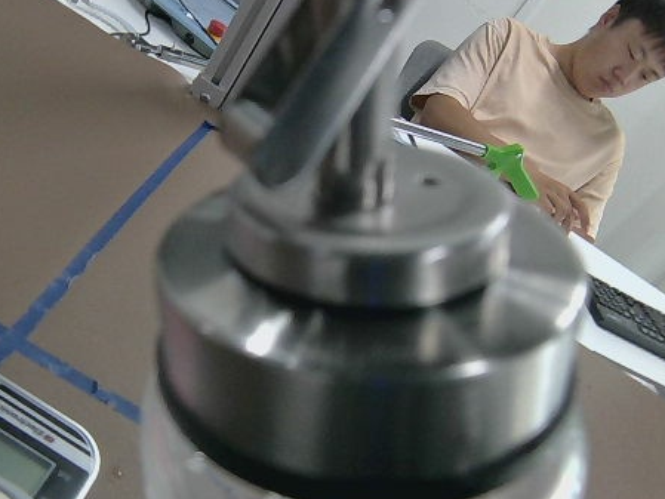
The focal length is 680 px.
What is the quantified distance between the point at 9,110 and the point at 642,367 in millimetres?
981

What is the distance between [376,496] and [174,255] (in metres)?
0.10

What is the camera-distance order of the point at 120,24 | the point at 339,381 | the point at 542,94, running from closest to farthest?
the point at 339,381 < the point at 120,24 < the point at 542,94

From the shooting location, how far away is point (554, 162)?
1.58m

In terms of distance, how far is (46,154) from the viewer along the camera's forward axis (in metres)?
0.47

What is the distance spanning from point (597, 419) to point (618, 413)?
49 millimetres

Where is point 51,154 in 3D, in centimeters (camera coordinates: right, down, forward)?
(-20.0, -6.8, 47.4)

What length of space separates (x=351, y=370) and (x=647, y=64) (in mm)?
1493

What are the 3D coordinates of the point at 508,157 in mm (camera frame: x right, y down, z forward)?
(294, -154, 1176)

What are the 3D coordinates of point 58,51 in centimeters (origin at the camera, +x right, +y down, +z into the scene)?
(-24.2, -17.6, 58.9)

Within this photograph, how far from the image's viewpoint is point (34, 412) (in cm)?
29.4

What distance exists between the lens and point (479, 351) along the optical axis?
0.684 ft

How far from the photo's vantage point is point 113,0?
1009 millimetres

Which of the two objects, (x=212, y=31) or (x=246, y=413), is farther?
(x=212, y=31)

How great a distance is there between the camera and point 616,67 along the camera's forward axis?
4.893 feet

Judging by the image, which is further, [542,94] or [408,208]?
[542,94]

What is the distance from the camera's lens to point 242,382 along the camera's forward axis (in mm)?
197

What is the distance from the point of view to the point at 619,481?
1.940ft

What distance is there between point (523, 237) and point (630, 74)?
1.37m

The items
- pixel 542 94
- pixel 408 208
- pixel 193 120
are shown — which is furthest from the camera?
pixel 542 94

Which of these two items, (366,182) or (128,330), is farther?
(128,330)

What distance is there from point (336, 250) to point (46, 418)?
179mm

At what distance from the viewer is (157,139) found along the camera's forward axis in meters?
0.57
